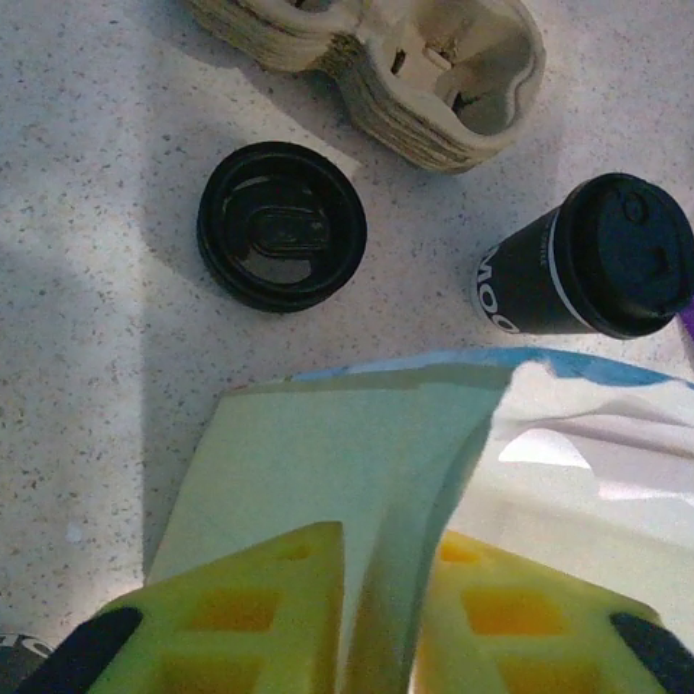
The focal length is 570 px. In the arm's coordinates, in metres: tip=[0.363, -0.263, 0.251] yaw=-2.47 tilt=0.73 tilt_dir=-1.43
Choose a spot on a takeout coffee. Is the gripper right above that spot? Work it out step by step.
Takeout coffee: at (597, 268)
Going straight down, the gripper lands at: (201, 465)
Error right in the image ≈ 0.170 m
Error up in the image ≈ 0.097 m
Image right, in the arm's axes = (cos(yaw), sin(yaw)) = (cos(-2.47), sin(-2.47)) = (-0.783, -0.622)
Image up, in the arm's axes = (-sin(yaw), cos(yaw)) = (0.622, -0.783)
Move = error right × image right + error up × image up = 0.170 × (-0.783, -0.622) + 0.097 × (0.622, -0.783) = (-0.073, -0.182) m
Goal = tip + move = (0.363, -0.263) + (-0.073, -0.182) = (0.290, -0.445) m
Length of the move = √((-0.073)² + (-0.182)²) = 0.196 m
Lined up (within 0.02 m)? 0.196 ≥ 0.02, so no
